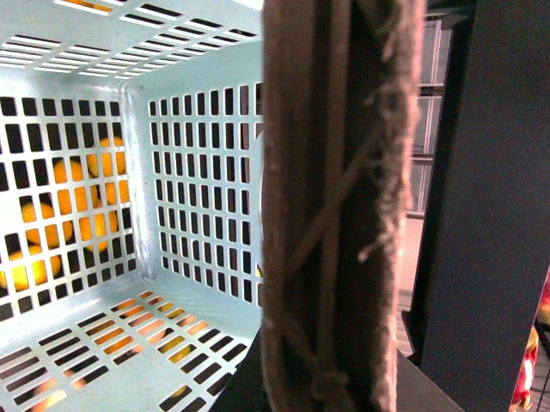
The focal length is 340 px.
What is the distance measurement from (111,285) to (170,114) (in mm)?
185

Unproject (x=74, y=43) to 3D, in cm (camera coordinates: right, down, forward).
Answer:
(-12.3, -10.3, 20.9)

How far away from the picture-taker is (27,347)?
0.956 feet

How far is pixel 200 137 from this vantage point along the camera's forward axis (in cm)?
30.9

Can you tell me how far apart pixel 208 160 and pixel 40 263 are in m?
0.170

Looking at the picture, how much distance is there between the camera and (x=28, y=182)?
28.0cm

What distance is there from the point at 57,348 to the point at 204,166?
200 mm

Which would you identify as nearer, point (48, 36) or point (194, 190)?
point (48, 36)

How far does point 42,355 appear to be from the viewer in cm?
28.0

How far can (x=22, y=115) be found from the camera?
0.266 metres

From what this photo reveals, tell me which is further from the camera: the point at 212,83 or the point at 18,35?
the point at 212,83

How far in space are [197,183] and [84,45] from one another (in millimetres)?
141

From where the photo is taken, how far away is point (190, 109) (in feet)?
1.026

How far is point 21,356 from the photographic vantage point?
0.923 feet

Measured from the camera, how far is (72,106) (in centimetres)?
27.1

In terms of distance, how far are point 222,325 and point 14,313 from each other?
0.175 meters

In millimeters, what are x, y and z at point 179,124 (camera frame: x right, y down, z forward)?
(-89, -80, 321)

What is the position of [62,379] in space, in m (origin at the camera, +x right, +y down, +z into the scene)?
(-0.163, 0.130, 0.260)

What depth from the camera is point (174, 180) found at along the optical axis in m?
0.335

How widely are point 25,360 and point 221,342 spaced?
0.159m

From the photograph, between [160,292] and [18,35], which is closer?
[18,35]
